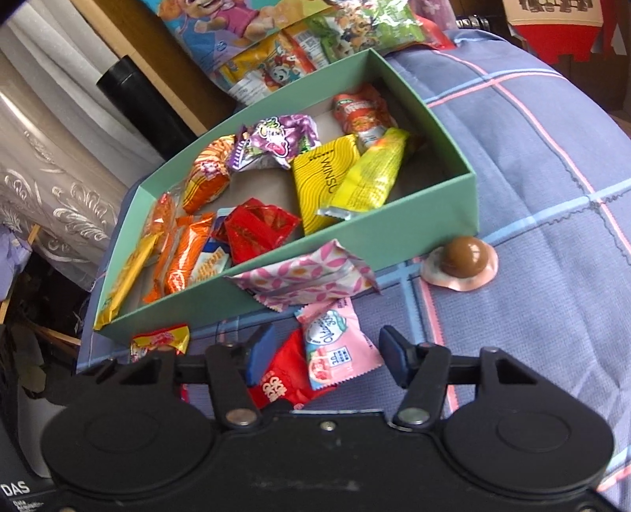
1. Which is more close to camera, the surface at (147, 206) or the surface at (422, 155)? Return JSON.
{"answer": "surface at (422, 155)"}
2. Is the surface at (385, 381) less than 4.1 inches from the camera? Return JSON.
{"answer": false}
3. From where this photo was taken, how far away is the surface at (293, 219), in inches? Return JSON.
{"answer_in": 8.7}
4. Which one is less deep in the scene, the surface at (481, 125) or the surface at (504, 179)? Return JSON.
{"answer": "surface at (504, 179)"}
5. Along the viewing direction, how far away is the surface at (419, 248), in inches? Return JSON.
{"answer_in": 7.1}
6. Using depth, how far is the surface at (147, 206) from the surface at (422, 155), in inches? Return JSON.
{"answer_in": 15.2}
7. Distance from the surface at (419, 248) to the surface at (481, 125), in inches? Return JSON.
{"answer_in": 5.6}
